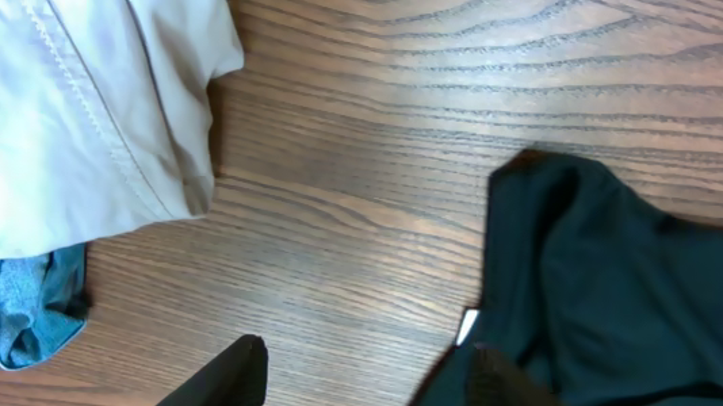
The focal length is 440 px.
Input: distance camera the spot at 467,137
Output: 0.225 m
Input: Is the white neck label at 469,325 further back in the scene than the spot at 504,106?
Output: yes
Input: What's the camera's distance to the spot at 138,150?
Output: 0.182 m
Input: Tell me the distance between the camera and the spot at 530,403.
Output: 0.064 m
